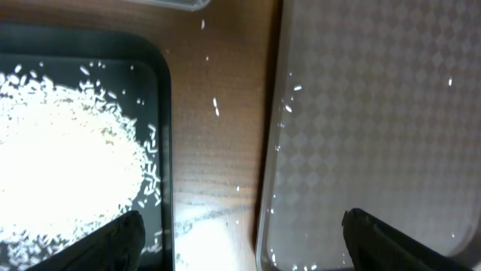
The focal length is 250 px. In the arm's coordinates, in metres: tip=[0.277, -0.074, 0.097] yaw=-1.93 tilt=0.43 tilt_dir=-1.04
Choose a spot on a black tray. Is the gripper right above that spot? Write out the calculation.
Black tray: pixel (65, 48)
Where the gripper would land: (203, 161)
Offset right in the image: about -0.091 m
Offset up in the image: about 0.081 m
Image right, in the arm's axes = (cos(yaw), sin(yaw)) = (cos(-1.93), sin(-1.93)) = (-0.352, -0.936)
Image up, in the arm's axes = (-sin(yaw), cos(yaw)) = (0.936, -0.352)
Move = offset right * image right + offset up * image up = -0.091 * (-0.352, -0.936) + 0.081 * (0.936, -0.352) = (0.108, 0.057) m
New position = tip + move = (0.277, -0.074) + (0.108, 0.057) = (0.385, -0.017) m
Length of the move = sqrt(0.108^2 + 0.057^2) = 0.122 m
Lined up (within 0.02 m)? 0.122 >= 0.02, so no
